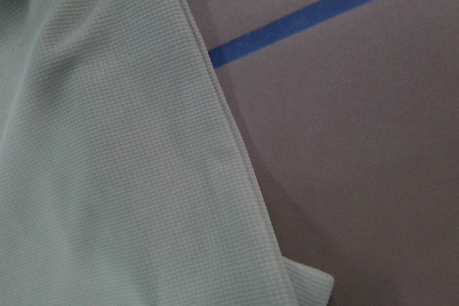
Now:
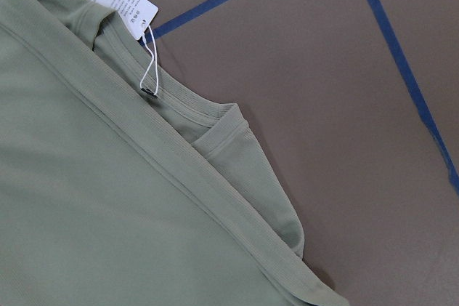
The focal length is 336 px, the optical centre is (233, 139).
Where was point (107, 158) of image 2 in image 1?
out of view
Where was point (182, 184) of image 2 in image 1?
out of view
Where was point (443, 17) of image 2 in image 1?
out of view
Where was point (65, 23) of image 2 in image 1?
out of view
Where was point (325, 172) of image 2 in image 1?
out of view
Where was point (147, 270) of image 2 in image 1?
out of view
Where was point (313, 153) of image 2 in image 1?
out of view
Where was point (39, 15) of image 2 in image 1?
out of view
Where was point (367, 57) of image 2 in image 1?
out of view
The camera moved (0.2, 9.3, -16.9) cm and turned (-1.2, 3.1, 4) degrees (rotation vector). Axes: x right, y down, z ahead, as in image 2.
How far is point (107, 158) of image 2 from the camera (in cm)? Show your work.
Same point in image 1: out of view, so can't triangulate
Estimated depth ~ 36.2 cm
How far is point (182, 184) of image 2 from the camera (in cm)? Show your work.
Same point in image 1: out of view, so can't triangulate
Estimated depth ~ 35.1 cm
